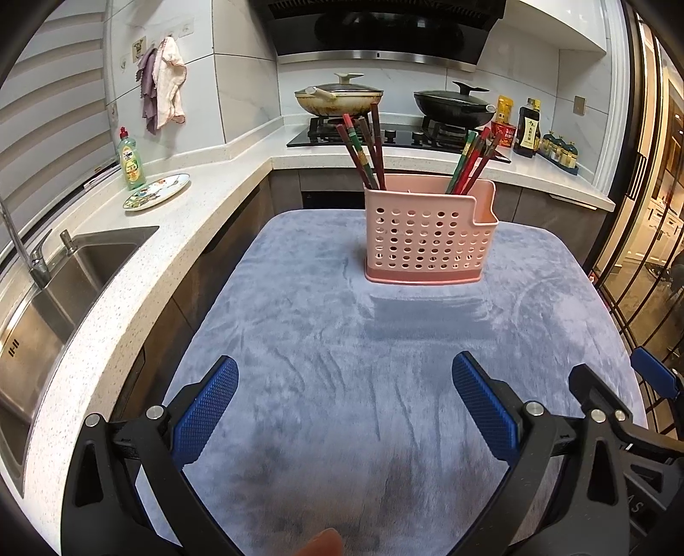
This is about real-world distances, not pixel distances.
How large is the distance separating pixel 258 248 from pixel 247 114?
0.632 metres

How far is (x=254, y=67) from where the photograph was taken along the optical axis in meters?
0.713

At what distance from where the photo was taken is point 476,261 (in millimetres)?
351

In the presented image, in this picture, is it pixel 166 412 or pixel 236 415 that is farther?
pixel 236 415

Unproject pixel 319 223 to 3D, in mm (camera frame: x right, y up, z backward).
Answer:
(-47, 107, -516)

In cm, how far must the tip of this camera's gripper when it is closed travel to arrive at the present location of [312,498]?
17.5

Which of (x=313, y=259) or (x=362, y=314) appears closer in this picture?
(x=362, y=314)

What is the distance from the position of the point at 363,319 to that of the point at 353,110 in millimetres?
740

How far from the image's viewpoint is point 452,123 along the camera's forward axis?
0.761m

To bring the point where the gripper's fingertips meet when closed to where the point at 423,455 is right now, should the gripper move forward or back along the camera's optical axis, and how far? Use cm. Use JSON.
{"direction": "forward", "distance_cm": 7.1}

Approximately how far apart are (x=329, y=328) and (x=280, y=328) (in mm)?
64

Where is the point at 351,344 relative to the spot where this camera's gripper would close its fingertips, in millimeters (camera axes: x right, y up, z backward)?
(11, -46, -176)

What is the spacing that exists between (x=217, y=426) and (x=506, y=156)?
3.699 ft

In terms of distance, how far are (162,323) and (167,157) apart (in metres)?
0.685

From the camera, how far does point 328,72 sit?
93.7 centimetres

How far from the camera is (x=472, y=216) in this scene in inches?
11.68

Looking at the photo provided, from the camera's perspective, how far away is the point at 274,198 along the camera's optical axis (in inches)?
31.03

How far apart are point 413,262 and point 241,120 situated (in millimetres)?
769

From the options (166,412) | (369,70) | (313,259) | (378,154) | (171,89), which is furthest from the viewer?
(369,70)

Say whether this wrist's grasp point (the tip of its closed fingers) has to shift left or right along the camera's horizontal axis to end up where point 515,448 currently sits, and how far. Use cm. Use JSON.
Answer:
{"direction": "right", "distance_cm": 5.1}

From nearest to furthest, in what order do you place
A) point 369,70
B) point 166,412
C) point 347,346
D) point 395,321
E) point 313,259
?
point 166,412, point 347,346, point 395,321, point 313,259, point 369,70

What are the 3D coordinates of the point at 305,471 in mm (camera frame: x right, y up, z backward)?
(-35, -183, -196)

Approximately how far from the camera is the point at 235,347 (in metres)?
0.305

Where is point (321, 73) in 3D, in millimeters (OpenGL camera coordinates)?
(-98, 940, -945)

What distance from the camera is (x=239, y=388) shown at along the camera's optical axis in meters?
0.263

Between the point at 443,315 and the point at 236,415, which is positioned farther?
the point at 443,315

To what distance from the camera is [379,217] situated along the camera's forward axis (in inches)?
12.54
